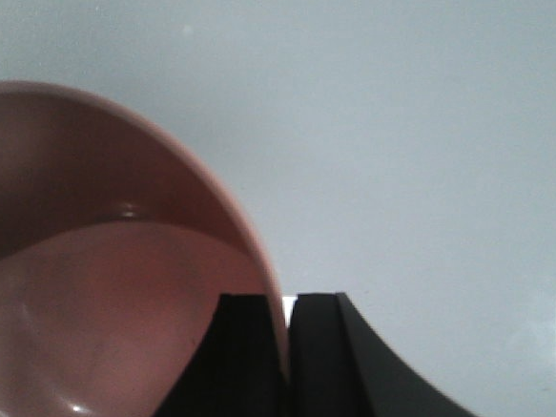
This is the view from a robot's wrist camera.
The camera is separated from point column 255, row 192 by 0.302 m.
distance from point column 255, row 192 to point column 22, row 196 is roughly 0.163 m
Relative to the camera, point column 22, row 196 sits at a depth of 0.154 m.
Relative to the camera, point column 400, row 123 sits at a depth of 0.318 m.
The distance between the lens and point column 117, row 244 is 0.171 m.
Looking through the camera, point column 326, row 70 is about 0.310 m away.
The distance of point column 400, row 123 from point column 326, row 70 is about 0.061 m.
